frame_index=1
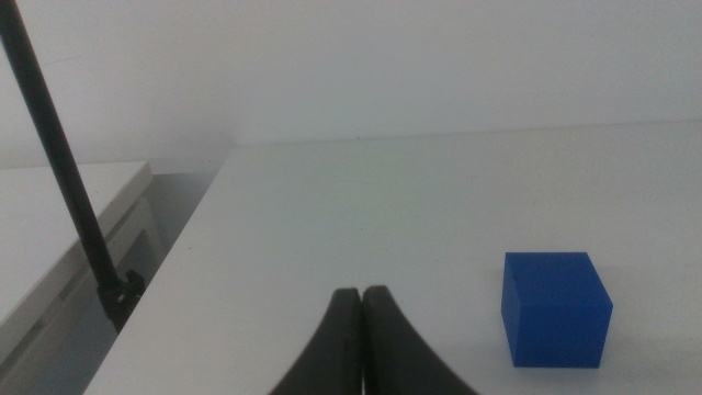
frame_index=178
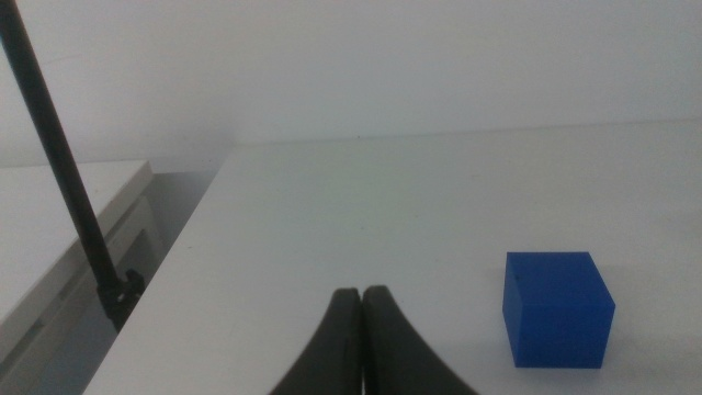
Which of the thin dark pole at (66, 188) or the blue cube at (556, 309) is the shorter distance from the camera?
blue cube

